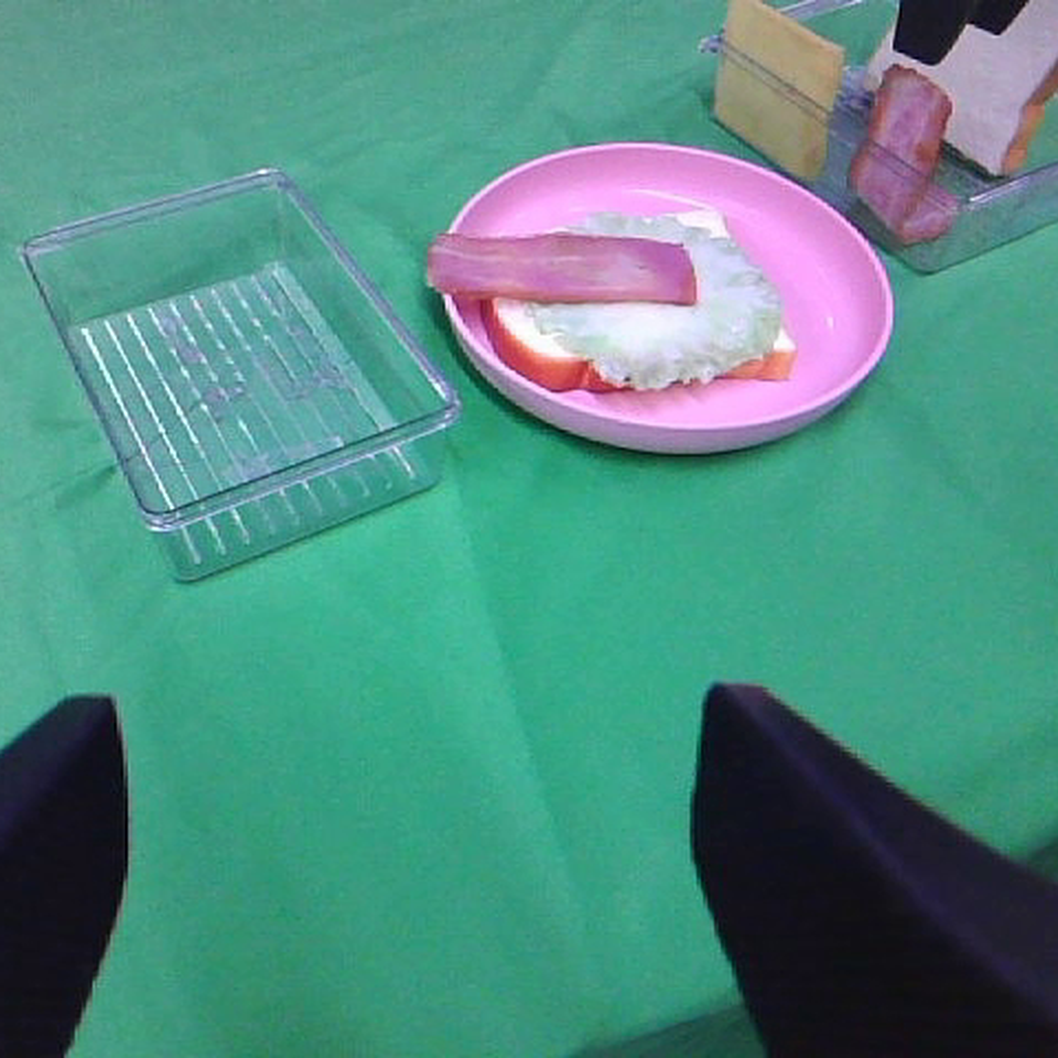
Suppose the pink bacon strip at (558, 265) was accidentally set down in the white bread slice at (999, 78)'s spot. To return it, should it go left or right in this view?
A) left
B) right
Answer:
A
In a frame centered on the pink bacon strip at (558, 265) with image x pointing right, is the x coordinate of the white bread slice at (999, 78) positive or negative?
A) positive
B) negative
Answer:
A
Is a leftward sweep from the image centre the one that risks meeting the plate at (823, 265)?
A) no
B) yes
Answer:
A
